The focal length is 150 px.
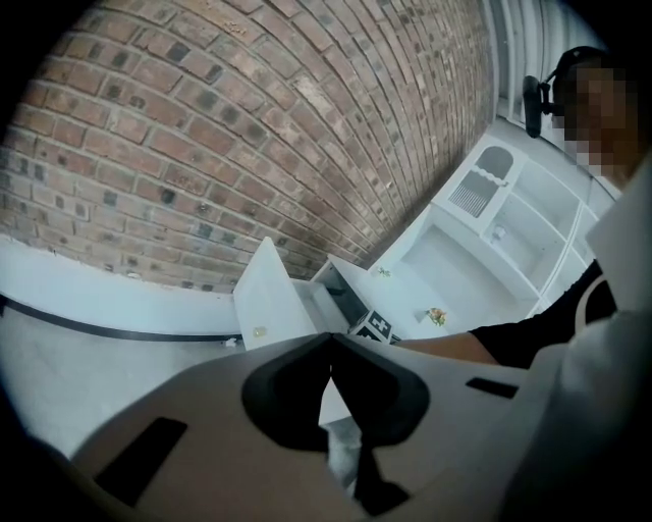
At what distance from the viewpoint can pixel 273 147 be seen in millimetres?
334

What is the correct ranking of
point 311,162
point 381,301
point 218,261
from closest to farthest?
point 311,162 → point 218,261 → point 381,301

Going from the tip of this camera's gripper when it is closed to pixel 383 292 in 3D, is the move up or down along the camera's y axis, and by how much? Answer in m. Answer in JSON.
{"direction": "down", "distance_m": 0.106}

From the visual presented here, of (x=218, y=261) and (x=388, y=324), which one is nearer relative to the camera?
(x=388, y=324)

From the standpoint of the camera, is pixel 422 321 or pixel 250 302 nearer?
pixel 250 302

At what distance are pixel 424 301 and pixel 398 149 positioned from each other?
0.85 m

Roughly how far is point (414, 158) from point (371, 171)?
0.937ft

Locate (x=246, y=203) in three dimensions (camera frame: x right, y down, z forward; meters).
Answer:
(-0.236, -0.163, 0.399)

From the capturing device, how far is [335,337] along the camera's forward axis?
0.10m

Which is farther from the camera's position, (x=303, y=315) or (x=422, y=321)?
(x=422, y=321)

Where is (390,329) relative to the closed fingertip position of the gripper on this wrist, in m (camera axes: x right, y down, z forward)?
(0.119, 0.089, 0.175)

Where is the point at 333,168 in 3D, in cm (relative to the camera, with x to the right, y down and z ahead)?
(1.9, -30.1, 46.5)

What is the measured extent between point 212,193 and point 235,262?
0.26 metres

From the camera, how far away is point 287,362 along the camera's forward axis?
2.68 inches

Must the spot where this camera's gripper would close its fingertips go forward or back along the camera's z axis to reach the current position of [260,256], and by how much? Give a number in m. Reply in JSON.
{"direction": "forward", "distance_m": 0.246}

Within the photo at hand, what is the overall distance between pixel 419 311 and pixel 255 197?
3.190ft

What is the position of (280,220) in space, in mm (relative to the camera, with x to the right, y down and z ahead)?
(-160, -133, 501)

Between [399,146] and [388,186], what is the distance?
7.24 inches

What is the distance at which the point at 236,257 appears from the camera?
500 millimetres

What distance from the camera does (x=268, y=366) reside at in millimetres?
62

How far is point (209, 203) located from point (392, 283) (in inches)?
40.92

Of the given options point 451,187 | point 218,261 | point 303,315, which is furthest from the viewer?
point 451,187

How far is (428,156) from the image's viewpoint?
637mm

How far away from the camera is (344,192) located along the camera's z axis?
55.9cm

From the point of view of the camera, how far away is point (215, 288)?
1.738 feet

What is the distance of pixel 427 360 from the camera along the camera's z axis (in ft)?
0.21

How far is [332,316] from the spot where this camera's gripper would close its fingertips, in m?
0.46
